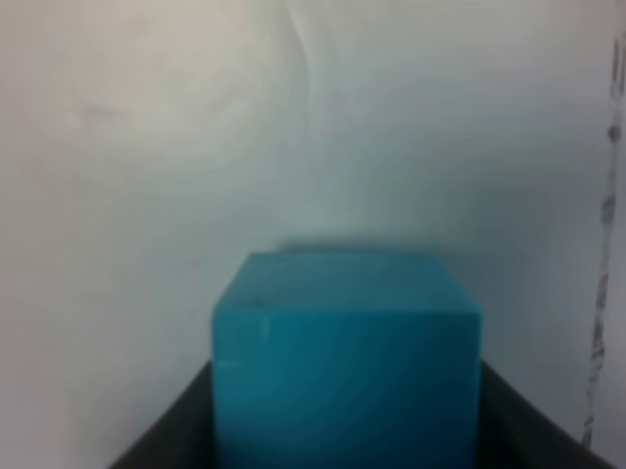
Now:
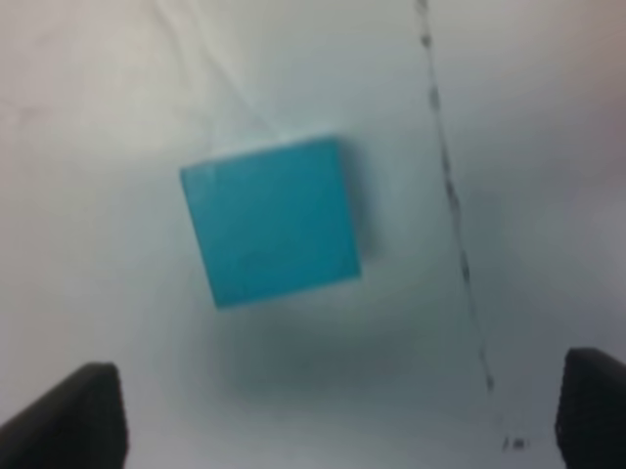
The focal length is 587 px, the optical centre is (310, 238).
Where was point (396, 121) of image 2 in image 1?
[568, 257]
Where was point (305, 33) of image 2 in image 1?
[492, 119]
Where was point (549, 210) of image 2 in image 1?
out of view
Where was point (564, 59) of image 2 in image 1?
out of view
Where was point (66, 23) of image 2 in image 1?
[196, 22]
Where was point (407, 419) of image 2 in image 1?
out of view
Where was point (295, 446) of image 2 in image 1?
out of view
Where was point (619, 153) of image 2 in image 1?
out of view
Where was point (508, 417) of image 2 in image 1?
out of view
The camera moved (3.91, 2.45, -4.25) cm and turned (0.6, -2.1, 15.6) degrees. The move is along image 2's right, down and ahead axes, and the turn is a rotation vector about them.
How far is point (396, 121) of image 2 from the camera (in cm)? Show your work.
Same point in image 1: (568, 257)
Lens distortion: small
Without the rotation = (568, 257) rotated by (-0.6, 2.1, -15.6) degrees = (590, 189)
Disparity in x = 590 - 396 = 194 px
Pixels from centre = 590 - 310 = 280 px
Depth = (focal length * move right - pixels from centre * move ahead) / disparity = (587 * 3.91 - 280 * (-4.25)) / 194 = (2295.17 - (-1190)) / 194 = 3485.17 / 194 = 18.0 cm
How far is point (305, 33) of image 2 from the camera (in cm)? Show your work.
Same point in image 1: (492, 119)
Lens distortion: small
Without the rotation = (492, 119) rotated by (-0.6, 2.1, -15.6) degrees = (477, 76)
Disparity in x = 477 - 305 = 172 px
Pixels from centre = 477 - 310 = 167 px
Depth = (focal length * move right - pixels from centre * move ahead) / disparity = (587 * 3.91 - 167 * (-4.25)) / 172 = (2295.17 - (-709.75)) / 172 = 3004.92 / 172 = 17.5 cm
